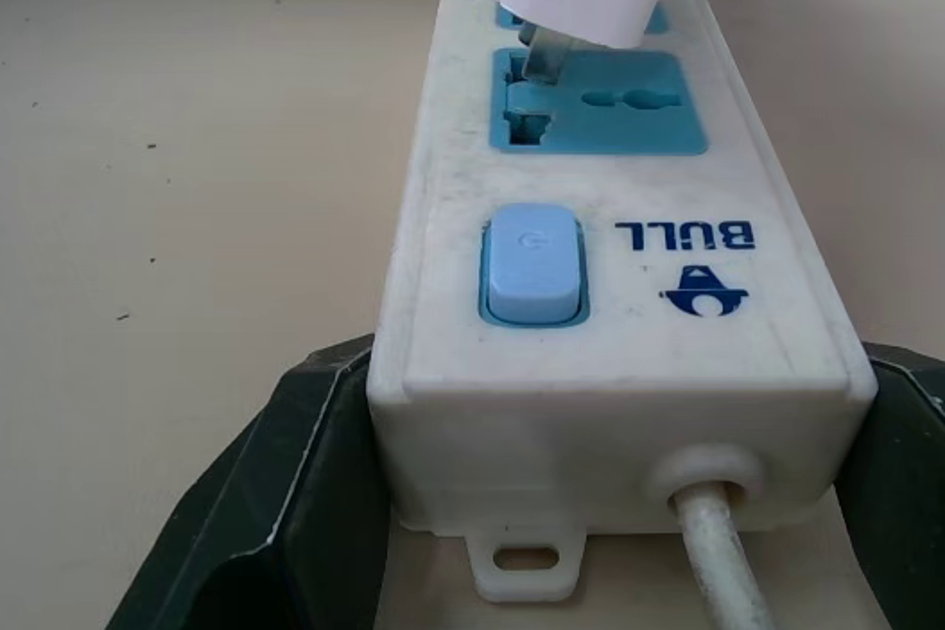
Going from the top of the image toward the bottom, which do you get to later: the power strip or the pale blue switch? the power strip
Pulling the power strip toward the side edge of the photo it's closest to: right or left? right
Scrolling through this picture from its upper end, which of the pale blue switch or the power strip do you come across first? the pale blue switch
